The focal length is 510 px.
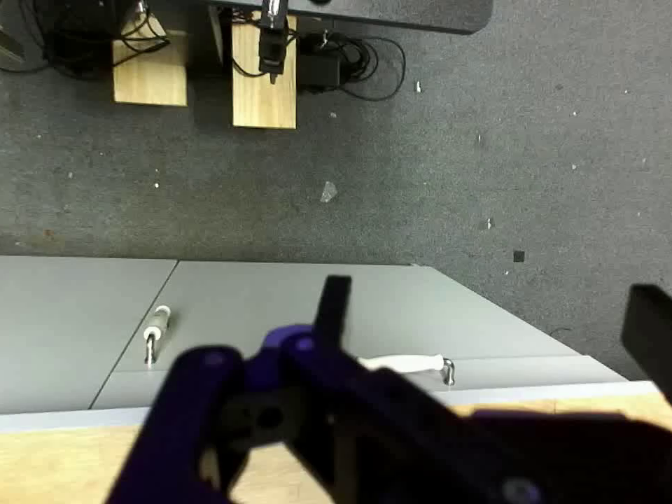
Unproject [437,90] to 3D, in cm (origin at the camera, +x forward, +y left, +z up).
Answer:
(129.4, -26.0, 41.2)

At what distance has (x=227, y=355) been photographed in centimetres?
10.6

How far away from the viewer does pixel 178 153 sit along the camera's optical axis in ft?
3.974

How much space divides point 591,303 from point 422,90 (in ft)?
2.584

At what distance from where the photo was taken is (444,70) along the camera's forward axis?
129.1 centimetres

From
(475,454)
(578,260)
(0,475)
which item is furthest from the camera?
(578,260)

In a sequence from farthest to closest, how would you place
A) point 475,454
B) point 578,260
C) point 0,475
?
point 578,260 > point 0,475 > point 475,454

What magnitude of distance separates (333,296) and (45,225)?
1.221 metres

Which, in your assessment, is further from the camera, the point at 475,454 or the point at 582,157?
the point at 582,157

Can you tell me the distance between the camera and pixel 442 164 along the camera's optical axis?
1.322 m

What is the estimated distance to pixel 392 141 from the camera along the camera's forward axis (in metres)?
1.291

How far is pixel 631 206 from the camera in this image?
1.432m

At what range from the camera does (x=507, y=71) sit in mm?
1319

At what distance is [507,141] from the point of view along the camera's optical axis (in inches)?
52.88

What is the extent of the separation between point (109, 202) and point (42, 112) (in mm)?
226

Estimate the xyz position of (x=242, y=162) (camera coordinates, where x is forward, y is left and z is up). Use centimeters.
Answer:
(123.7, 21.8, 21.2)

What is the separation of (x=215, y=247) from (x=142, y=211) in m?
0.177

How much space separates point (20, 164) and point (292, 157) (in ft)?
1.886

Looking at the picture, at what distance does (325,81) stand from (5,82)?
0.666 metres

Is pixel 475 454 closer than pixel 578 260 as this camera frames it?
Yes

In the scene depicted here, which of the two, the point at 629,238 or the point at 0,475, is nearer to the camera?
the point at 0,475

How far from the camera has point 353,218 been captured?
1.299 m

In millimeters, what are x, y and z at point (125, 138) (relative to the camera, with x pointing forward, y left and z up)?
(1189, 464, 251)
